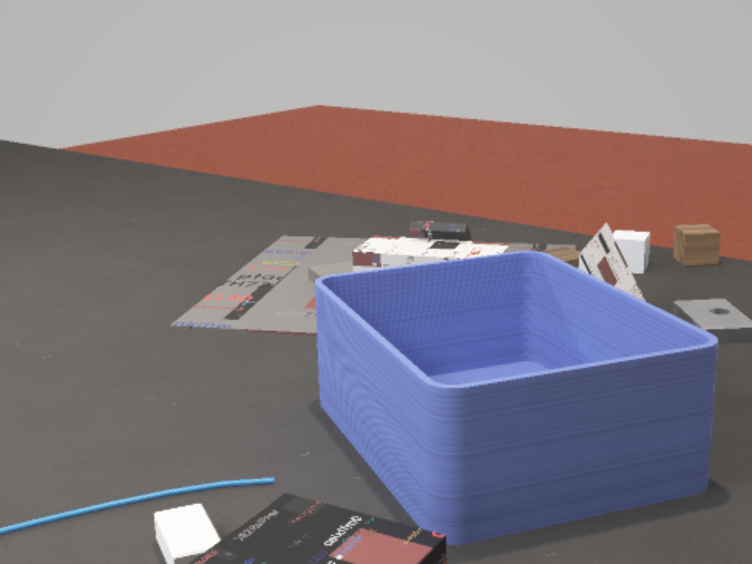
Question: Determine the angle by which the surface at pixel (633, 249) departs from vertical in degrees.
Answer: 0°.

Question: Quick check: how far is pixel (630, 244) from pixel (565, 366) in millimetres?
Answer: 284 mm.

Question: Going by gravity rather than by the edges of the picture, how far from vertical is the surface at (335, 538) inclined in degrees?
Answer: 90°.

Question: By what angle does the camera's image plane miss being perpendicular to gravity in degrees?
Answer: 73°.

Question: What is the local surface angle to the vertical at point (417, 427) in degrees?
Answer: 0°.

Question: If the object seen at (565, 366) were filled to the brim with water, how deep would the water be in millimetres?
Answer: 79 mm.

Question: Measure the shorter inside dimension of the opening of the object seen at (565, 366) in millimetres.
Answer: 155 mm.

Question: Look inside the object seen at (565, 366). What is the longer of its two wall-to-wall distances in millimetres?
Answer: 200 mm.

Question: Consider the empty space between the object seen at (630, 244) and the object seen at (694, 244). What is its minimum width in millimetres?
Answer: 29 mm.

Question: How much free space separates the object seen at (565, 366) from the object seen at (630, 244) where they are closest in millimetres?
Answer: 250 mm.

